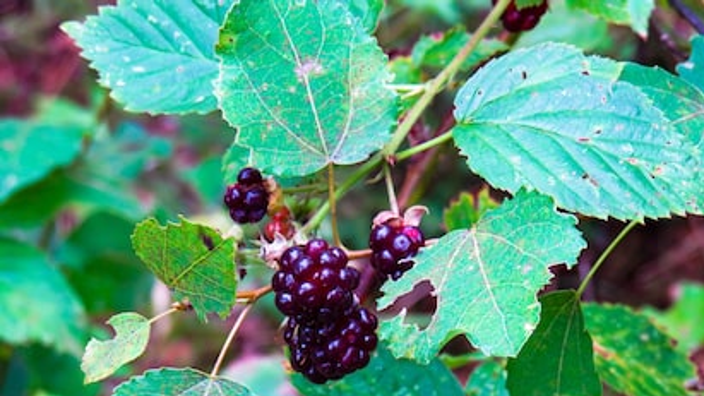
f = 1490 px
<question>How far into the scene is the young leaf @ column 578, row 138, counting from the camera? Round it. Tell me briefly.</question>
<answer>It's roughly 29 cm from the lens.</answer>
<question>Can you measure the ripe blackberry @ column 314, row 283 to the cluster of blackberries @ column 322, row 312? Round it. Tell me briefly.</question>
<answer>About 1 cm, straight-line.</answer>
